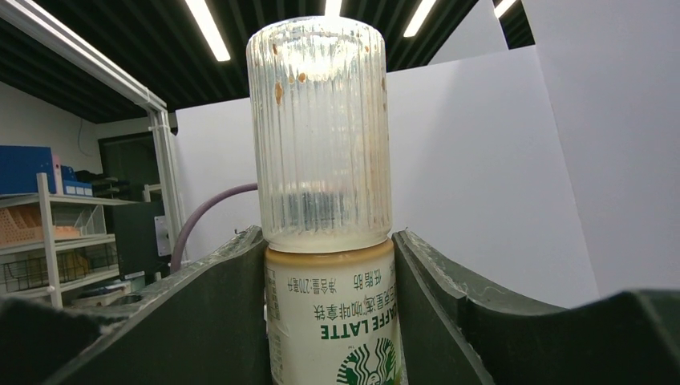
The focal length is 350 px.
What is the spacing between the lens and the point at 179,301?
7.5 centimetres

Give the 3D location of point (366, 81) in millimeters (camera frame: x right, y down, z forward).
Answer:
(9, -35, 109)

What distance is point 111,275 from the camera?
9.460 ft

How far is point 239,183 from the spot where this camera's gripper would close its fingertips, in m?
0.764

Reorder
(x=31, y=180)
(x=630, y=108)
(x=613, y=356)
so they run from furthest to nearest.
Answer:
(x=31, y=180) → (x=630, y=108) → (x=613, y=356)

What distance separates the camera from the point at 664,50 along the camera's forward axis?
0.649 meters

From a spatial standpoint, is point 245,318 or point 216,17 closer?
point 245,318

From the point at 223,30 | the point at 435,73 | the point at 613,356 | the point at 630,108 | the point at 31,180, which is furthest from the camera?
the point at 223,30

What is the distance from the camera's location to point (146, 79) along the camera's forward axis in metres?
3.137

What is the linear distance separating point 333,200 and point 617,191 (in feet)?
3.132

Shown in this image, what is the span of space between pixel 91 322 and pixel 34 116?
3874mm

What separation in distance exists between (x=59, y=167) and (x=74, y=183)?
188 mm

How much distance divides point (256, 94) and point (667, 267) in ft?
3.169

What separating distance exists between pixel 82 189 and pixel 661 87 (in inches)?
130.64

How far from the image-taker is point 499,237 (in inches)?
35.88

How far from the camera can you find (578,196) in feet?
3.019

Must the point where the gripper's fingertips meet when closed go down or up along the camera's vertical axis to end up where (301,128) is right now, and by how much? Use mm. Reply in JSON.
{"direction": "up", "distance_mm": 37}

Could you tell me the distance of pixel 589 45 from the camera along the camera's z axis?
797mm

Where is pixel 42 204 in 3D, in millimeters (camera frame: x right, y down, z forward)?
(-1895, 83, 2210)

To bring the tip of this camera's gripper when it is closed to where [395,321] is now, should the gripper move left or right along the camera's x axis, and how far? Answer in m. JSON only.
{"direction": "right", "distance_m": 0.023}

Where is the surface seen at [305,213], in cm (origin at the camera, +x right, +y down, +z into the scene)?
(-1.0, 0.7, 10.6)

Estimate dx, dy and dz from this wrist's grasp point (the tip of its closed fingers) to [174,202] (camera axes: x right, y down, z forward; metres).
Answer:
(-0.389, 0.007, 0.685)

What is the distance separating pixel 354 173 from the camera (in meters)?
0.107

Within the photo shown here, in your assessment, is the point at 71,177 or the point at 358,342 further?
the point at 71,177

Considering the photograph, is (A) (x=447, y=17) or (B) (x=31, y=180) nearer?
(B) (x=31, y=180)

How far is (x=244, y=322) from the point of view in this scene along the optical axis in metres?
0.107

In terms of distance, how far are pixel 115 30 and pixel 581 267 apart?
3.106 m
